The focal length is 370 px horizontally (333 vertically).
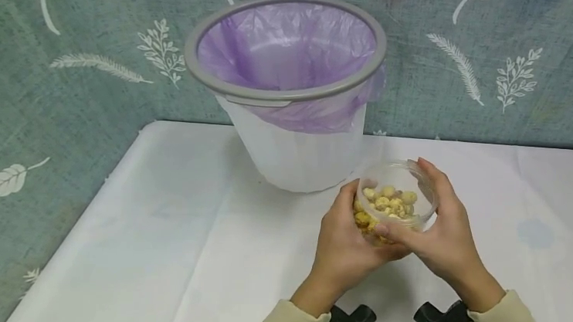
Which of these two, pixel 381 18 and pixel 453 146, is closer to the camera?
pixel 381 18

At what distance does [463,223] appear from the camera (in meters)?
0.40

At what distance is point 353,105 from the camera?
0.48m

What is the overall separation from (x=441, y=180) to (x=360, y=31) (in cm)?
27.4

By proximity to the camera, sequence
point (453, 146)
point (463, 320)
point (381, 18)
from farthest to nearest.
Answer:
point (453, 146), point (381, 18), point (463, 320)

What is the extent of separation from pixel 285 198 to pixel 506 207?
1.296ft

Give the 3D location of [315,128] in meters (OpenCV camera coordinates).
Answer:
(0.035, -0.045, 0.472)

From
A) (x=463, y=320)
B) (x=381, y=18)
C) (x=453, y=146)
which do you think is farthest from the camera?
(x=453, y=146)

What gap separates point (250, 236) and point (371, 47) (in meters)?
0.38

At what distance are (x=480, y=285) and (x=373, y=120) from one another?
44.8cm

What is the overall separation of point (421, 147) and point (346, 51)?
0.31m

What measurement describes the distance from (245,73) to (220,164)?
231 mm

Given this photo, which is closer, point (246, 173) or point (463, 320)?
point (463, 320)

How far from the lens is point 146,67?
0.75 meters

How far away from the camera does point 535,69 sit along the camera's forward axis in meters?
0.56

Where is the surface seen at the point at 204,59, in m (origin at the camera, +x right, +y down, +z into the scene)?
(-0.103, -0.146, 0.510)

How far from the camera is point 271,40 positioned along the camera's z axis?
574 millimetres

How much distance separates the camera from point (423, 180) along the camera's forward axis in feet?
1.52

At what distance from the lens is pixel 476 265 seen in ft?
1.26

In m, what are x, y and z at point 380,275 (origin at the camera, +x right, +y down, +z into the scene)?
(0.140, 0.191, 0.565)

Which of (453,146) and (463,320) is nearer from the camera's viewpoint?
(463,320)

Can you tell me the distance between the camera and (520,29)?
515 mm

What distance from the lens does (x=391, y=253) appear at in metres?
0.45
